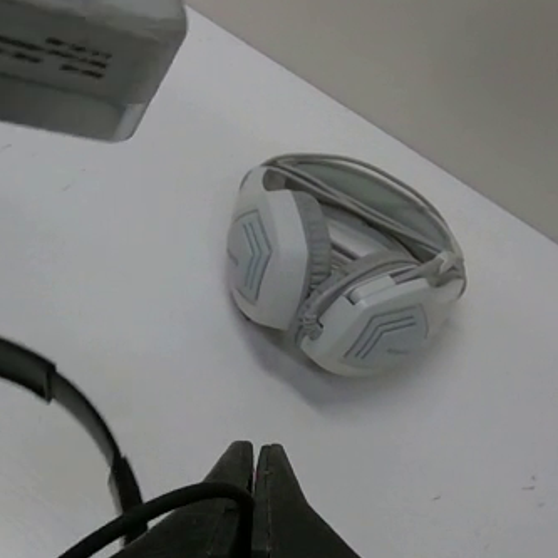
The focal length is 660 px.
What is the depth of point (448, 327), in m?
0.563
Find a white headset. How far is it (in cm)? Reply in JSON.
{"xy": [342, 285], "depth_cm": 42.3}
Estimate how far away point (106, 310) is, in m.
0.475
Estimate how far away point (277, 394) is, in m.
0.476
